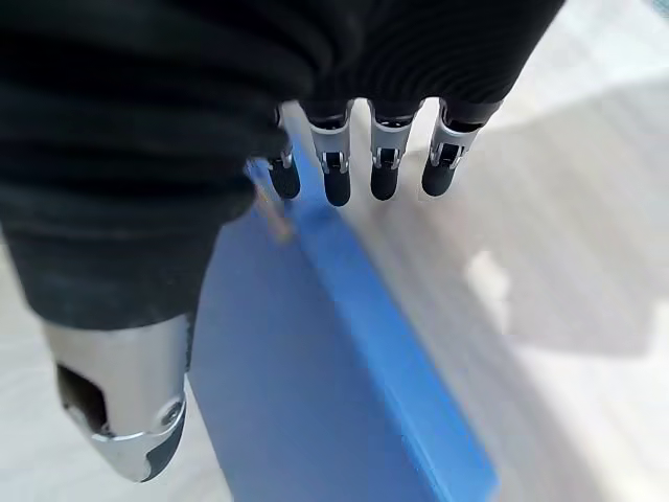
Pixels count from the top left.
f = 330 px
> farther from camera: pixel [381, 374] or pixel [489, 322]?
pixel [489, 322]
> depth check: pixel [508, 98] beyond pixel [460, 101]? Return a boolean.
true
> Find the distance between pixel [381, 374] and pixel [508, 98]. Use metres.
0.140 meters
> Of pixel [131, 360] and pixel [459, 261], which is a longer way from the camera?
pixel [459, 261]
> What distance separates pixel [459, 261] from pixel [131, 360]? Use metres.
0.152 meters
